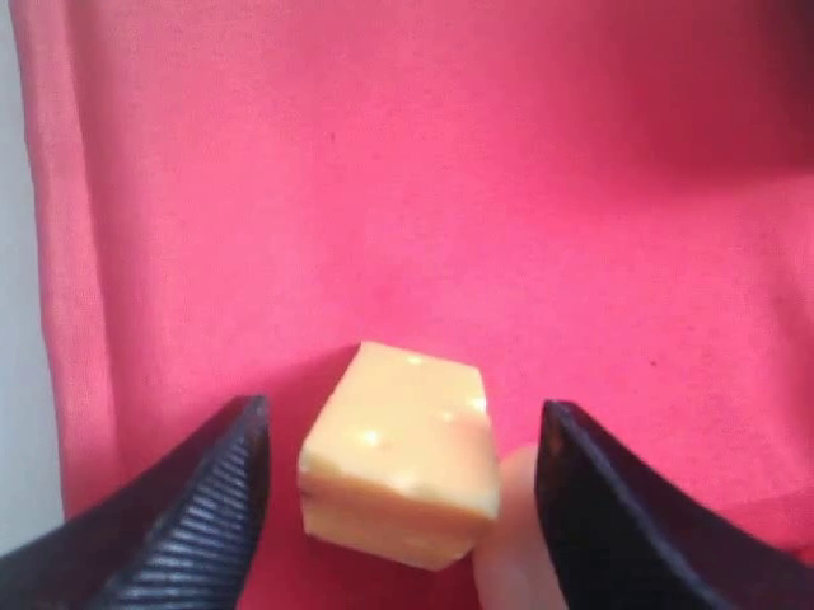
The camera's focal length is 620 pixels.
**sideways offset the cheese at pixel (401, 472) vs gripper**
0.002 m left

